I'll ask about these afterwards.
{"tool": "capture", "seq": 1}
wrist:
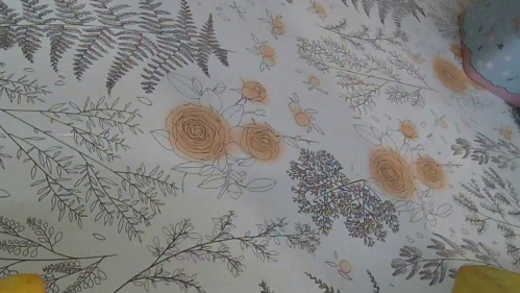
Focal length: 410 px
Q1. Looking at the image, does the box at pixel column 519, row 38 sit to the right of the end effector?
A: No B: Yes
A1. B

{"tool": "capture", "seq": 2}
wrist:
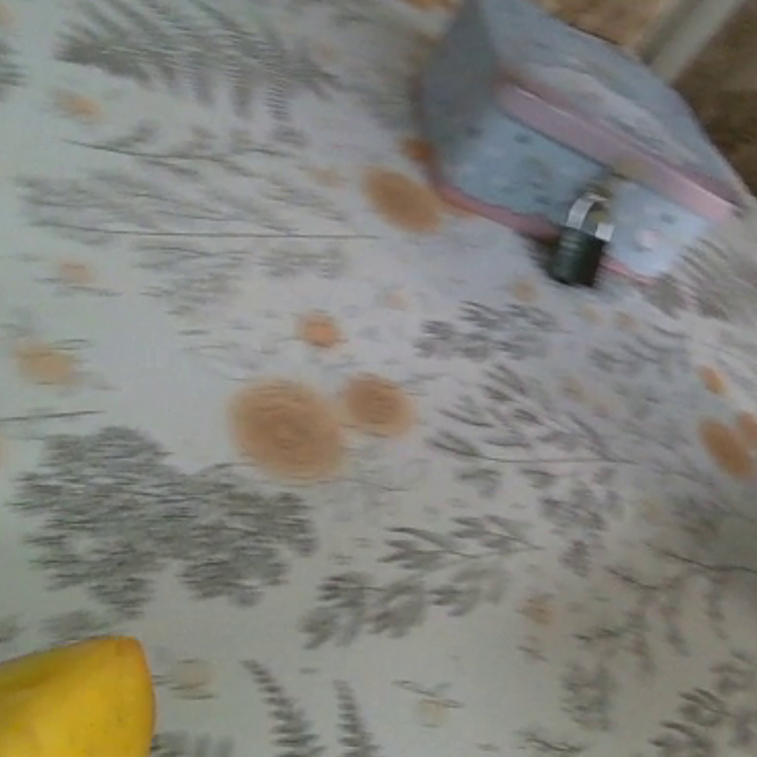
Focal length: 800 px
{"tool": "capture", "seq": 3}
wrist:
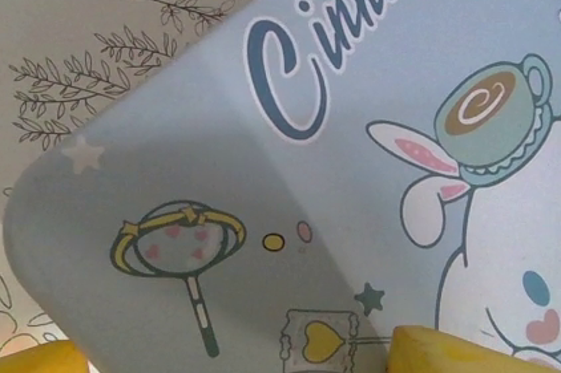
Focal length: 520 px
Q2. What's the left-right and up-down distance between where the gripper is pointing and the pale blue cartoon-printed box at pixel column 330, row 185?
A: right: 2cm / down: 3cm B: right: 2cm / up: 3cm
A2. B

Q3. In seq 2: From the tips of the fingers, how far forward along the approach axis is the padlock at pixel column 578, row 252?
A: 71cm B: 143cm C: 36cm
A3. C

